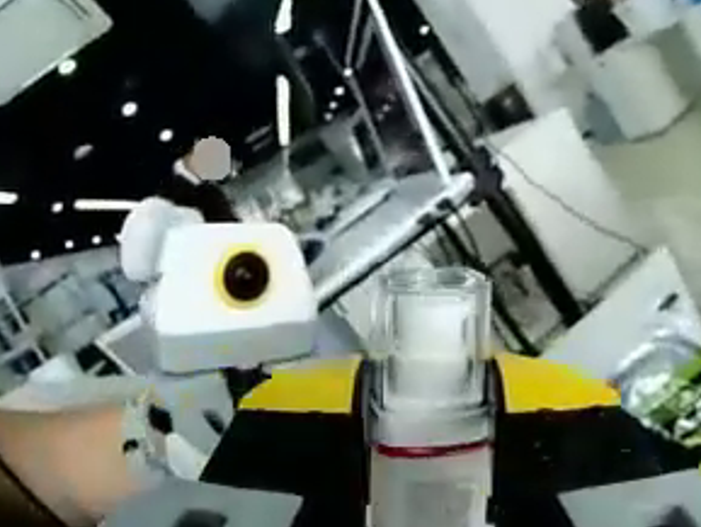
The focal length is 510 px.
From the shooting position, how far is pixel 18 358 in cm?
401.9

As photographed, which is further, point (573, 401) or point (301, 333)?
point (301, 333)

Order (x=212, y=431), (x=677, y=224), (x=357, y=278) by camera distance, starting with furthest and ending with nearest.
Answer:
(x=357, y=278), (x=212, y=431), (x=677, y=224)

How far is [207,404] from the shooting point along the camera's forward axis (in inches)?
7.52

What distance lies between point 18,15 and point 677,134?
13.421ft

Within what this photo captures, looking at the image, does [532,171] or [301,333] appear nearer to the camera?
[301,333]

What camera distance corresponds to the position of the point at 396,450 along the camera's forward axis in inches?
4.38

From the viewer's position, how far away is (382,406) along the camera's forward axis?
11.5 cm

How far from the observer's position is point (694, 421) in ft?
0.885

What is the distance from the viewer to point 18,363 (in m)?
3.991

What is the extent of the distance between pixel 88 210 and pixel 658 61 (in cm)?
546.3

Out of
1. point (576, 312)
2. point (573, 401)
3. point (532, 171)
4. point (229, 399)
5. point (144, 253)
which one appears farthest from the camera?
point (532, 171)

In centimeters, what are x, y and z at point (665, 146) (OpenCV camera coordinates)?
(204.1, -67.7, 281.3)

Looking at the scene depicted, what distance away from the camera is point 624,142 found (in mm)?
3540

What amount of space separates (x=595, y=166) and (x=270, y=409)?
7.224 feet

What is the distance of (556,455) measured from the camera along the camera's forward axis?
0.250 ft

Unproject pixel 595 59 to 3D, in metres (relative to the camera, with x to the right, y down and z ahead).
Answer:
(1.751, -1.415, 3.147)

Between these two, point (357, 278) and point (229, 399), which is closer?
point (229, 399)

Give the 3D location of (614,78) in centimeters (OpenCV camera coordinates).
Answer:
(186.2, -124.7, 308.9)

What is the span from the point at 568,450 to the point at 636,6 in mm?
3605

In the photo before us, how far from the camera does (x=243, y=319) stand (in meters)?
0.217

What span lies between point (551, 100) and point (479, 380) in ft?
13.953

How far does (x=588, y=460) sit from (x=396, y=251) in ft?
1.499
